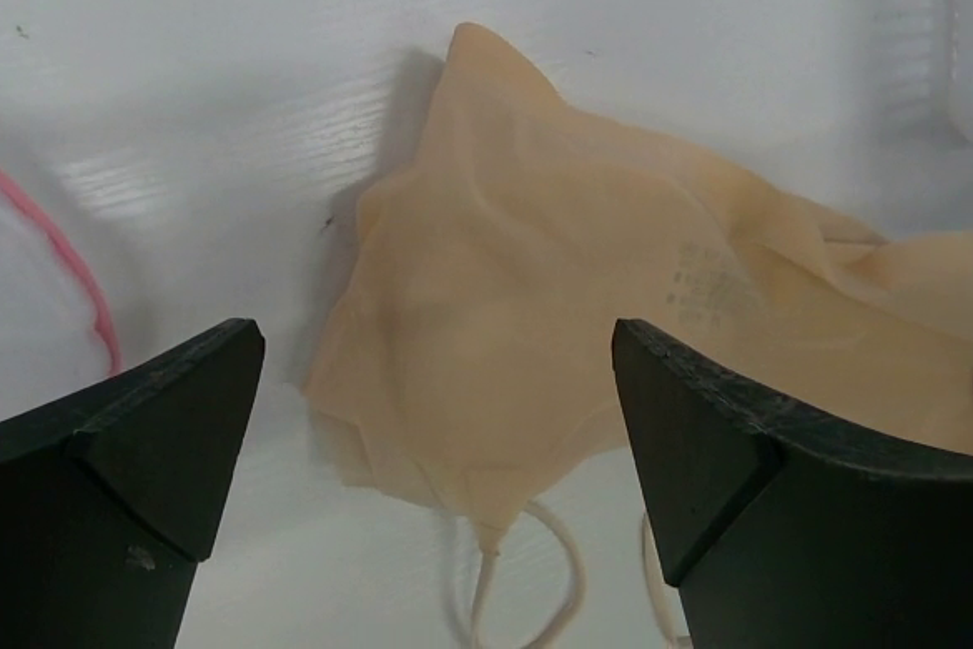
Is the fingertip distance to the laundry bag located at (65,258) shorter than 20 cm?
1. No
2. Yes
2
